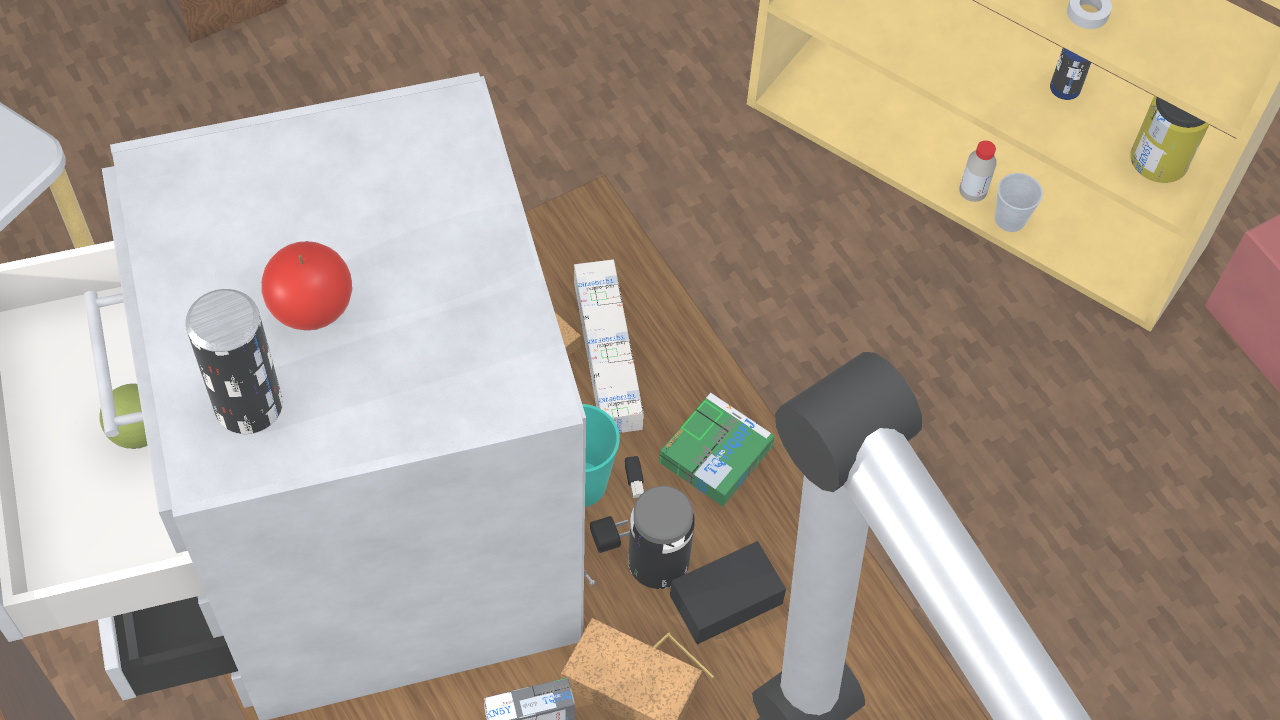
the hex key at (685, 651) distance from the box at (716, 449) = 0.22 metres.
the surface at (6, 252) distance from the block at (727, 592) = 1.65 metres.
the surface at (319, 671) distance from the surface at (1247, 526) = 1.63 metres.
the surface at (195, 213) distance from the surface at (21, 68) = 1.81 metres.
the surface at (72, 545) distance from the surface at (762, 392) = 1.49 metres.
the hex key at (685, 651) camera depth = 1.85 metres.
the block at (727, 592) depth value = 1.85 metres.
the box at (716, 449) z distance from camera = 1.94 metres.
